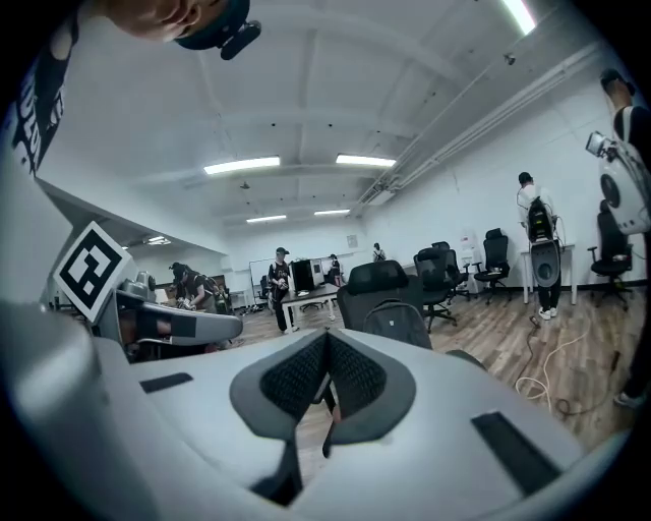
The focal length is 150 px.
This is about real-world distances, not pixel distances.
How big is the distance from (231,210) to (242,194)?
2.989ft

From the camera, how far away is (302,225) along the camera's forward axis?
606.3cm

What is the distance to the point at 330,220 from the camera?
20.741 ft

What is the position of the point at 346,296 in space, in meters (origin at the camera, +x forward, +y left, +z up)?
(0.956, -0.117, -0.264)

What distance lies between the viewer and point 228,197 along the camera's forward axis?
4089mm

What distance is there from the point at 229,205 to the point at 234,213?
1.058 feet

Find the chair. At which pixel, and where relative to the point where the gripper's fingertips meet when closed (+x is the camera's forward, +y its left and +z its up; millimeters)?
(376,287), offset (802, -307, -145)

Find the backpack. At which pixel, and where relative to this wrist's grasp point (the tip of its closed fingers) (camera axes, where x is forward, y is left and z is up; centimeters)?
[398, 322], offset (61.5, -37.2, -29.5)

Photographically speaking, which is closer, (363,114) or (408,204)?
(363,114)

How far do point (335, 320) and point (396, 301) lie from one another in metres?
2.592

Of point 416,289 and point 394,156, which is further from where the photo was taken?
point 394,156

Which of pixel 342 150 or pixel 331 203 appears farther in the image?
pixel 331 203

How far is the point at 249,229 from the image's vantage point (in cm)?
567.8

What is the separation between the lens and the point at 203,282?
213.5 cm

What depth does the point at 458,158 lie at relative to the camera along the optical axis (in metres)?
2.365

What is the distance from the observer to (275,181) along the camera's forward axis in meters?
3.949

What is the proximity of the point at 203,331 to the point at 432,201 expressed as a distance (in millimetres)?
4452

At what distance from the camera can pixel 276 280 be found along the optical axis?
2748 millimetres

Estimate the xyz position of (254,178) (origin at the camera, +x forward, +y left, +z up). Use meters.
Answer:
(3.363, 1.815, 1.902)
